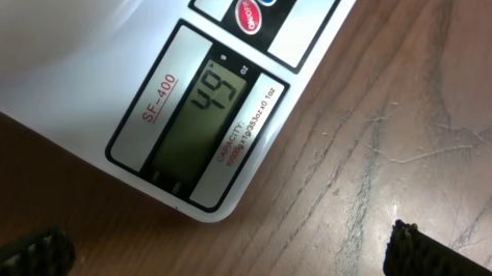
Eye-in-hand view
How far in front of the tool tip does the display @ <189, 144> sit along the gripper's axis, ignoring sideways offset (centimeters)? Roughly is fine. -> Around 6 centimeters
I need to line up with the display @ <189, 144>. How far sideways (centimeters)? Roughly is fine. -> Left: 2 centimeters
